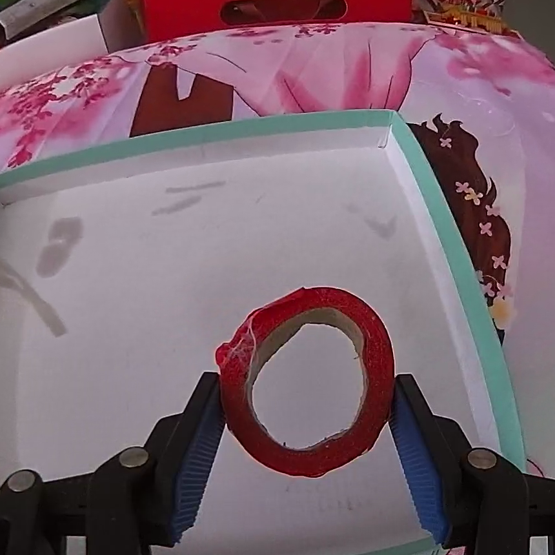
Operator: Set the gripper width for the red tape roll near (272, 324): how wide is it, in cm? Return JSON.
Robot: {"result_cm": 5.3}
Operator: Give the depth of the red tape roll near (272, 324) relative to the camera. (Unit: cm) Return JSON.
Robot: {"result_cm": 11.7}
